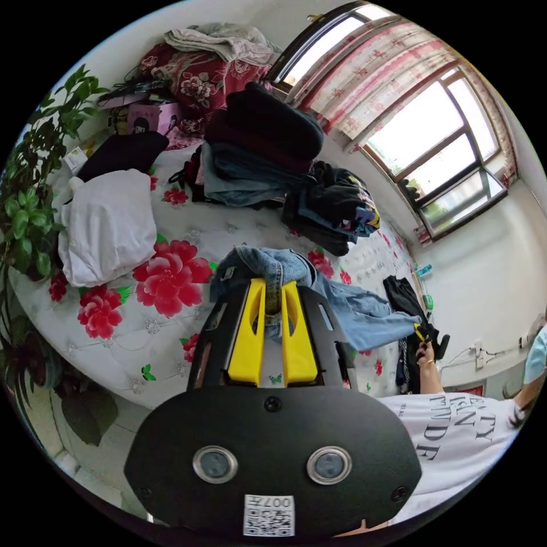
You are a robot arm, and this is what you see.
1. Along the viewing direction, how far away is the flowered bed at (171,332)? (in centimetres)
The depth is 33 cm.
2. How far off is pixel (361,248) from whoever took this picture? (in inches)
Looks like 40 in.
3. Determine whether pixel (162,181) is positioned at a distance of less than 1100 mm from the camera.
Yes
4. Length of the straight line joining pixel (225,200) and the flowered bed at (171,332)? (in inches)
Best guess: 18 in.
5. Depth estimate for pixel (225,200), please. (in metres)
About 0.52 m from the camera.
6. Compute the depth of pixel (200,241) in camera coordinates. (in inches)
The camera is 18 in from pixel (200,241).
